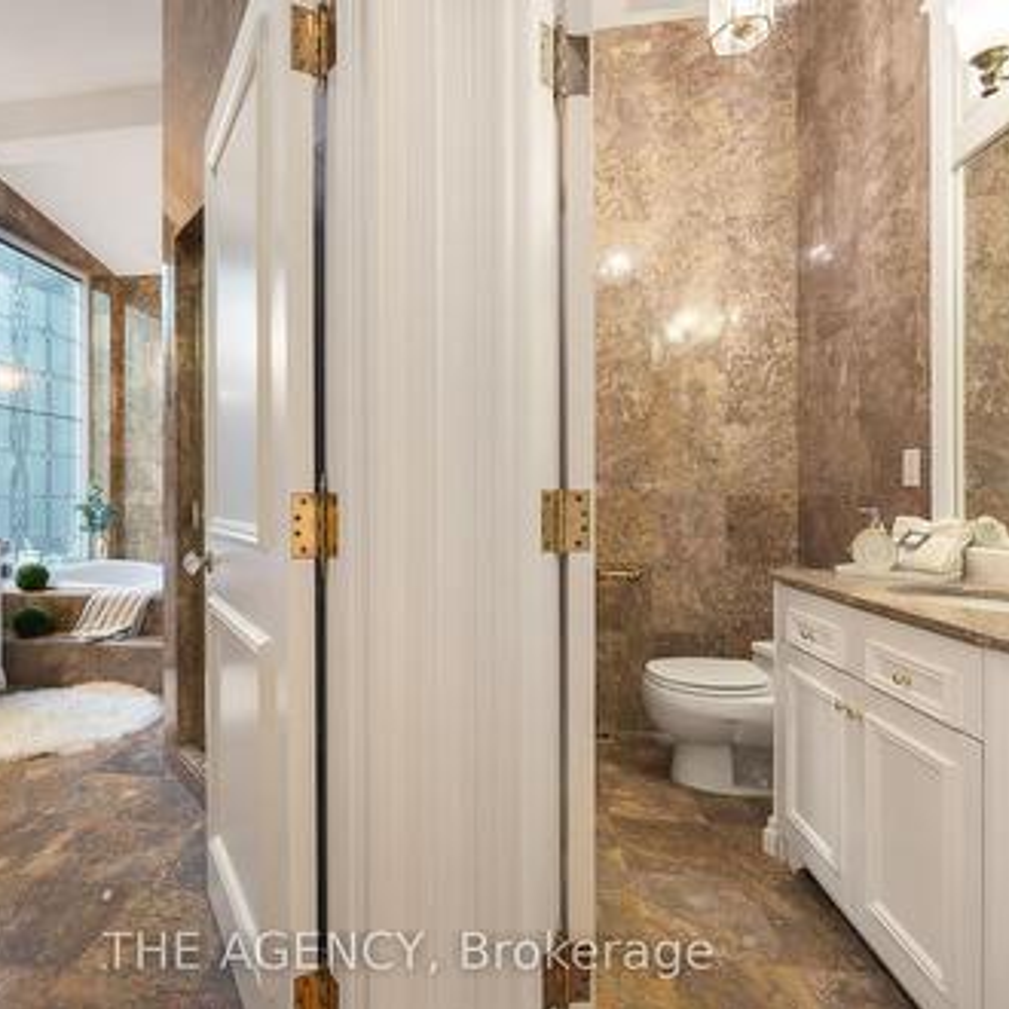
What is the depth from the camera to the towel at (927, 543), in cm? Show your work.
Edge pixels: (892, 538), (973, 538)
Real size across the view: about 22.3 cm
Size in the image = 973 - 892 = 81 px
Focal length: about 690 px
Depth = focal length * real size / size in the image = 690 * 22.3 / 81 = 190.0 cm
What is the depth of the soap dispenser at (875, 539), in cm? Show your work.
Edge pixels: (872, 506), (872, 572)
Real size across the view: about 19.3 cm
Size in the image = 572 - 506 = 66 px
Depth = focal length * real size / size in the image = 690 * 19.3 / 66 = 201.8 cm
